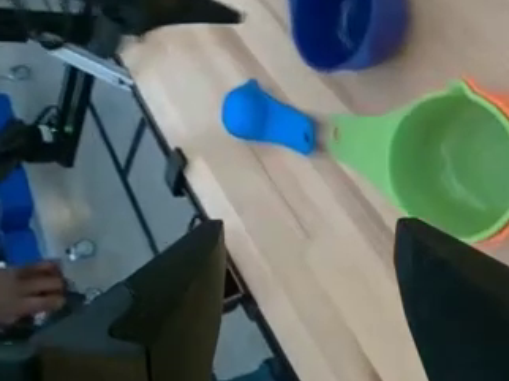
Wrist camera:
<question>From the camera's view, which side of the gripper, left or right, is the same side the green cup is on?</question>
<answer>right</answer>
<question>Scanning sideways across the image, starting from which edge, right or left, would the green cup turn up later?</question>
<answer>left</answer>
